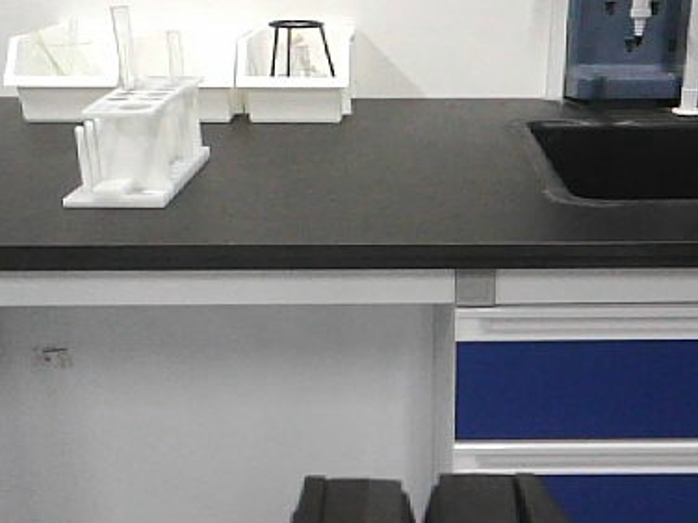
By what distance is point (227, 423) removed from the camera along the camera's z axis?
1.320 meters

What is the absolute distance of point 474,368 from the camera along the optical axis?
872 mm

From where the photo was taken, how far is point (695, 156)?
4.277ft

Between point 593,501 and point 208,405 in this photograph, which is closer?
point 593,501

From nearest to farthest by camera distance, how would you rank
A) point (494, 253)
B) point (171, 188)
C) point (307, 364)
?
point (494, 253), point (171, 188), point (307, 364)

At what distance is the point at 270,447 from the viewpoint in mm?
1329

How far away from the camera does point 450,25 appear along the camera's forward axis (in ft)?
4.878

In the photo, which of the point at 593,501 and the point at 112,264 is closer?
the point at 112,264

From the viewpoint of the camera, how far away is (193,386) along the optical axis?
130.2 centimetres

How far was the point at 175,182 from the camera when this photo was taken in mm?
980

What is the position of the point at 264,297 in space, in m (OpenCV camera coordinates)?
(-0.077, 0.034, 0.849)

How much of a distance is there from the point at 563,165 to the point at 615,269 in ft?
1.717

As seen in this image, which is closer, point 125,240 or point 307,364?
point 125,240

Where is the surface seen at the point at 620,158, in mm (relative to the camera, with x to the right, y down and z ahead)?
(392, -149, 1312)

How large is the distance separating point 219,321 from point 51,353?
9.31 inches

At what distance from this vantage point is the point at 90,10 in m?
1.515

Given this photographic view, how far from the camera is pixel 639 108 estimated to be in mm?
1378

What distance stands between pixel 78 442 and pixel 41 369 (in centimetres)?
12.1

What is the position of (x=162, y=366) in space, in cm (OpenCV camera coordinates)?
(-25.8, 14.6, 129.4)

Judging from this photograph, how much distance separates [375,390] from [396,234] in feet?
1.634

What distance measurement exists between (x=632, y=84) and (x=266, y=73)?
557 mm

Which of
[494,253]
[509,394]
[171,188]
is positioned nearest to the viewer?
[494,253]

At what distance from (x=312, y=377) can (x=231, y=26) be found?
597 mm
